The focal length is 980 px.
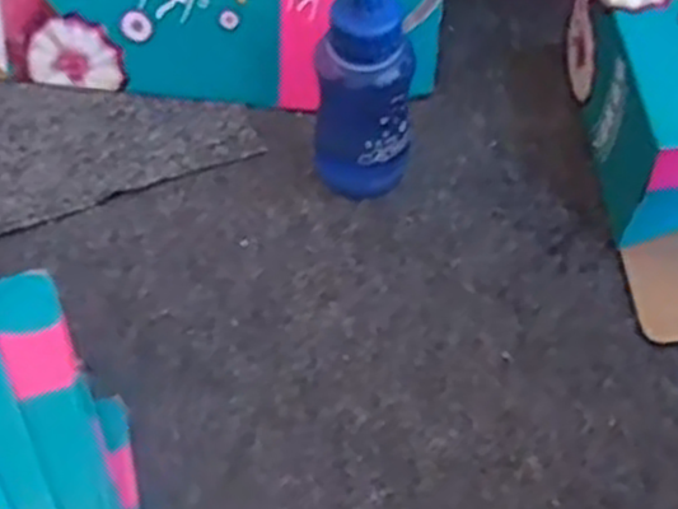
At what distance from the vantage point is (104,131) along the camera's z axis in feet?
3.11

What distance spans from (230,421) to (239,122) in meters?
0.30

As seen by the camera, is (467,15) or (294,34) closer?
(294,34)

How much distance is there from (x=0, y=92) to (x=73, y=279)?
241 millimetres

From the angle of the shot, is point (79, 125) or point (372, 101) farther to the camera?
point (79, 125)

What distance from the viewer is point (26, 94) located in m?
0.97

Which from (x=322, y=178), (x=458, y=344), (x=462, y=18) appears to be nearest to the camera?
(x=458, y=344)

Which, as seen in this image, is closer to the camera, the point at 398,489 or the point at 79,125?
the point at 398,489

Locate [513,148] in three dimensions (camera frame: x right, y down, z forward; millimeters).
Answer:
(168, -102, 938)

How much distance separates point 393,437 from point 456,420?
2.07 inches

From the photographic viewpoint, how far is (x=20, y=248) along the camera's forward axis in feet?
2.88

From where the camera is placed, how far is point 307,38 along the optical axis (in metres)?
0.92

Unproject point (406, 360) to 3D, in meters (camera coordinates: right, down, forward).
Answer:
(0.057, 0.089, 0.816)

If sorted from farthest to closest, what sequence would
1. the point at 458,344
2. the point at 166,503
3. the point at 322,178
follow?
the point at 322,178 > the point at 458,344 > the point at 166,503

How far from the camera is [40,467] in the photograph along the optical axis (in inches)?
24.67

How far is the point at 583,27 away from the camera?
3.052ft

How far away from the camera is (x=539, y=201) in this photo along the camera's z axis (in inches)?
35.46

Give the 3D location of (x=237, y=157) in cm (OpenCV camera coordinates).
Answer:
(-9.5, -9.1, 92.7)

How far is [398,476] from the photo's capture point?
76.2 cm

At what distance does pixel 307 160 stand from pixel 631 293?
329mm

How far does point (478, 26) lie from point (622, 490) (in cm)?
51.4

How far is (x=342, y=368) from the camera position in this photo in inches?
31.96

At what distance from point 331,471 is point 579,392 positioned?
0.696 feet
